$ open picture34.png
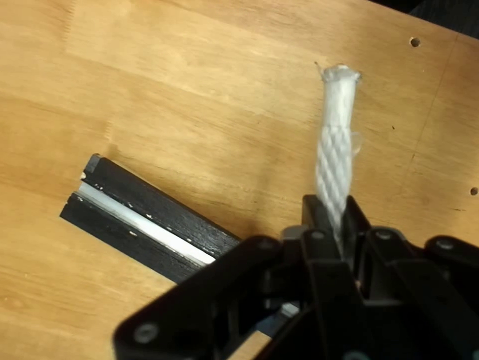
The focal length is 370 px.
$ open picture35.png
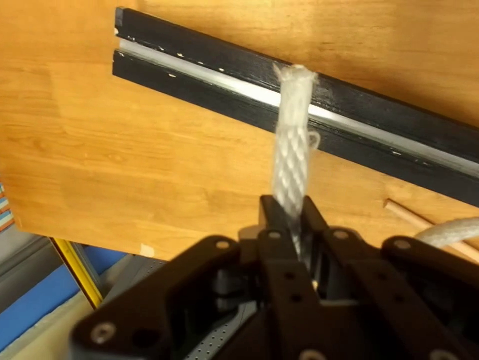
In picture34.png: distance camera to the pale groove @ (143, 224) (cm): 35.3
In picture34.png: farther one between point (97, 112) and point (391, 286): point (97, 112)
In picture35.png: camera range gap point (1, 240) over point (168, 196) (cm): 53.3
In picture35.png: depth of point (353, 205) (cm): 45.9
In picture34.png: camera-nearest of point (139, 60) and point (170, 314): point (170, 314)
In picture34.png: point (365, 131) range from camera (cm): 39.1
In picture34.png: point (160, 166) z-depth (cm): 40.5
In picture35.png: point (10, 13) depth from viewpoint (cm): 44.4
